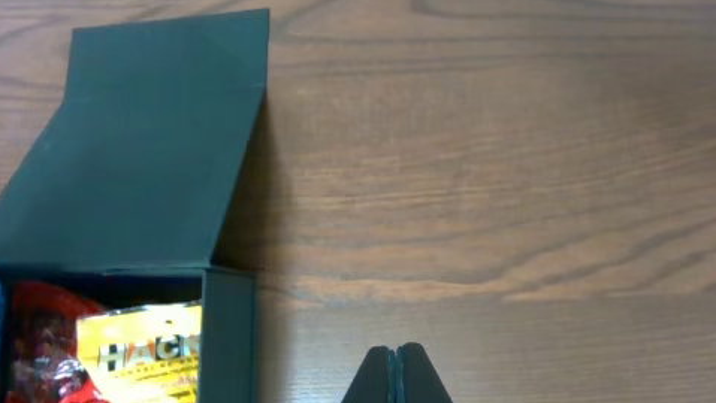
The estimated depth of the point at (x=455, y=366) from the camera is 0.356 meters.
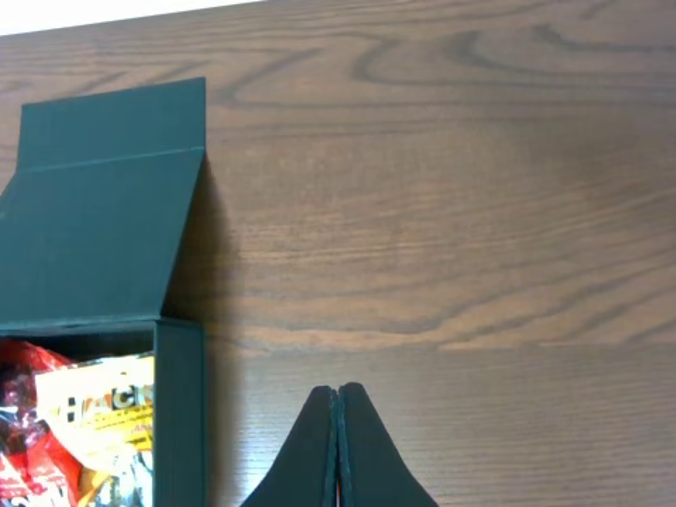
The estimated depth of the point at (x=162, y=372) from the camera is 0.318 meters.
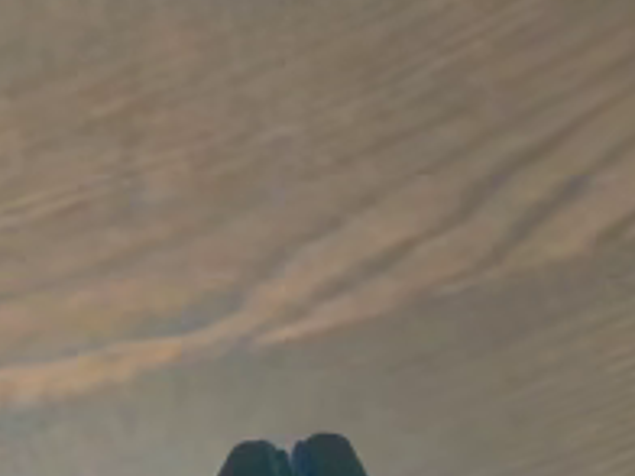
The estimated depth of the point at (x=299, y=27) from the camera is 0.451 meters.
